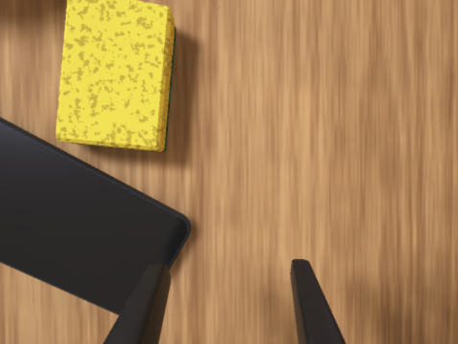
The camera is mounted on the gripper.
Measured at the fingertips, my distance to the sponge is 128 millimetres.
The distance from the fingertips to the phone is 128 millimetres.
